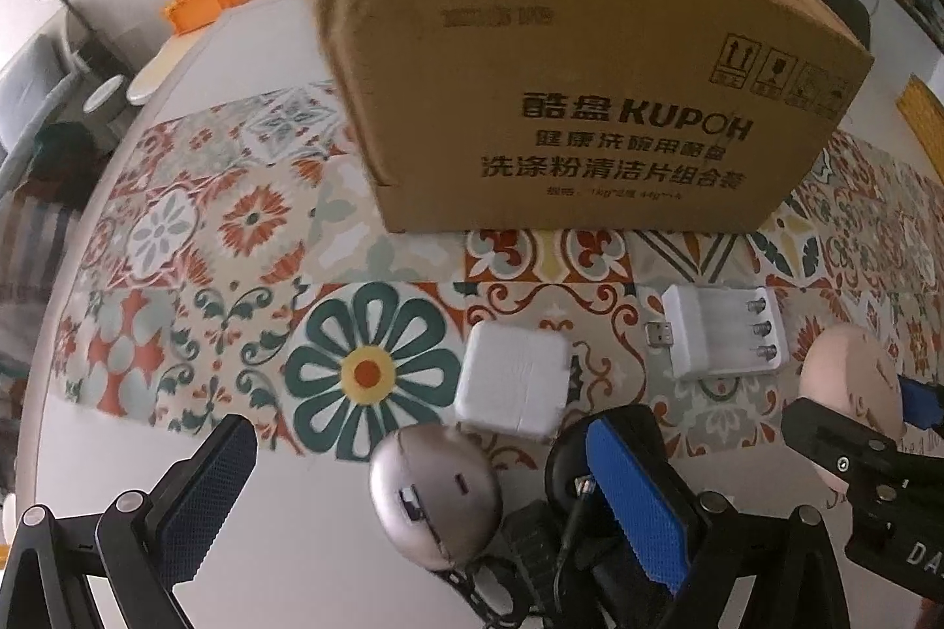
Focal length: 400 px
(1) From where the camera stands, is the open cardboard box or the white battery charger closer? Reply in plain English.
Solution: For the open cardboard box versus the white battery charger, closer to the camera is the open cardboard box.
(2) To grasp the white square adapter, what opening width is needed (inches)? Reply in plain English.
Solution: The white square adapter has a width of 1.7 inches.
(3) Tell me how far into the scene the white table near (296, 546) sits, measured from the camera. Use inches. Reply in plain English.
Solution: Seen from the camera, the white table lies at a depth of 6.3 inches.
